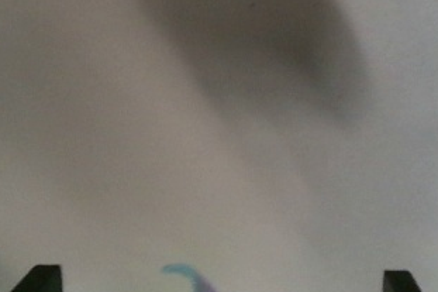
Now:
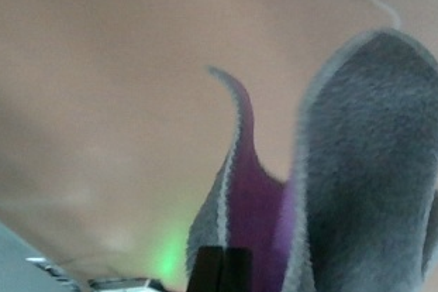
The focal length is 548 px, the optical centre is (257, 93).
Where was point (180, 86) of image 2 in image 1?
[156, 223]
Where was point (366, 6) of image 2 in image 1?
[343, 139]
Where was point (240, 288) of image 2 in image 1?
on the gripper
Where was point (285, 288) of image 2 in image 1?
out of view
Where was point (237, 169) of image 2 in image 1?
moved
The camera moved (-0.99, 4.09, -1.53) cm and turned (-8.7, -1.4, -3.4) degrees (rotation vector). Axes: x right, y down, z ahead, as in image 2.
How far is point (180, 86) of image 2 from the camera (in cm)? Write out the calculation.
In image 1: (156, 223)
Lens distortion: small
Without the rotation = (156, 223) rotated by (8.7, 1.4, 3.4) degrees = (167, 132)
Parallax in y = 132 - 86 = 46 px
Pixels from centre = 132 - 93 = 39 px
Depth = (focal length * move down - pixels from centre * move ahead) / parallax = (548 * 4.09 - 39 * (-1.53)) / 46 = (2241.32 - (-59.67)) / 46 = 2300.99 / 46 = 50.0 cm
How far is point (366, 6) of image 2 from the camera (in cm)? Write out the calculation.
In image 1: (343, 139)
Lens distortion: small
Without the rotation = (343, 139) rotated by (8.7, 1.4, 3.4) degrees = (356, 61)
Parallax in y = 61 - 6 = 55 px
Pixels from centre = 61 - 93 = -32 px
Depth = (focal length * move down - pixels from centre * move ahead) / parallax = (548 * 4.09 - (-32) * (-1.53)) / 55 = (2241.32 - 48.96) / 55 = 2192.36 / 55 = 39.9 cm
